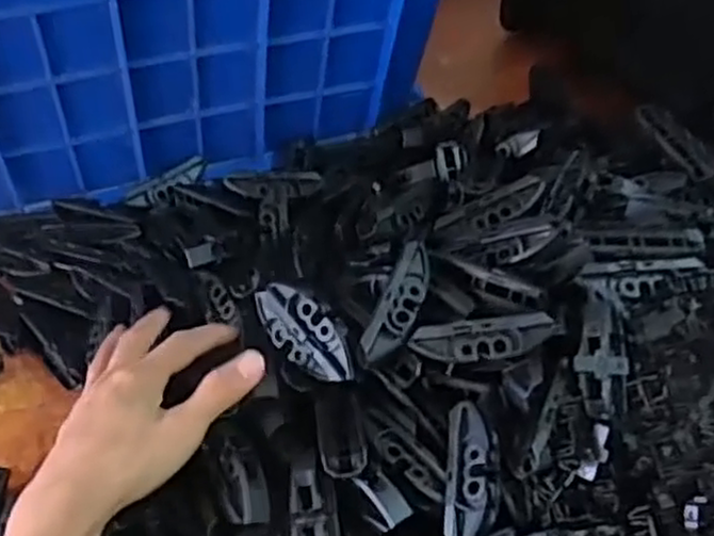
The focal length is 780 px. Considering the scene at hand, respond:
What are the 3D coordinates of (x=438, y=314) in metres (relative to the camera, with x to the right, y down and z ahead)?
(0.042, 0.025, 0.414)

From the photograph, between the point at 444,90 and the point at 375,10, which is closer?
the point at 375,10

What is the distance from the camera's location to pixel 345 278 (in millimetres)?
486

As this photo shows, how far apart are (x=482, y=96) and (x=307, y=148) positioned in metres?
0.195

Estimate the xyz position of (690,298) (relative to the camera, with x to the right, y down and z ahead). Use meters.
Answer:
(0.172, 0.017, 0.418)

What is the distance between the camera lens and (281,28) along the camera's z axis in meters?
0.539

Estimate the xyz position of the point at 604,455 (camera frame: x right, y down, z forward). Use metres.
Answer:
(0.116, 0.088, 0.368)

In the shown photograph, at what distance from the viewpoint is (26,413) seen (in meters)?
0.468

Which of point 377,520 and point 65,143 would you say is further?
point 65,143

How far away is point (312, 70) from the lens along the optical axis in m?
0.590

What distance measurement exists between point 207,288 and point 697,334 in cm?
27.6

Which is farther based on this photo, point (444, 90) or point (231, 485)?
point (444, 90)

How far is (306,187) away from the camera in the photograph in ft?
1.866

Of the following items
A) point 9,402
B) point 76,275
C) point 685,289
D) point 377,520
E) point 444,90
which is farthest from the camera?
point 444,90

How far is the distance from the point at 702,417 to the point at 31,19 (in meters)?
0.430

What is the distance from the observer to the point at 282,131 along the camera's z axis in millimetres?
632

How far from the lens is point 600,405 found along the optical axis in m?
0.389

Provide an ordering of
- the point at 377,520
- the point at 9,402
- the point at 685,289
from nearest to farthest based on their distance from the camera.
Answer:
1. the point at 377,520
2. the point at 685,289
3. the point at 9,402

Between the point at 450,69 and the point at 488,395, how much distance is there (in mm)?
449

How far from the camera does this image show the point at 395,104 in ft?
2.120

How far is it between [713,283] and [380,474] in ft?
0.672

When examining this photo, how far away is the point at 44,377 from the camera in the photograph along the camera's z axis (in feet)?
1.597

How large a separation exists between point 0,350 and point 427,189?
299mm
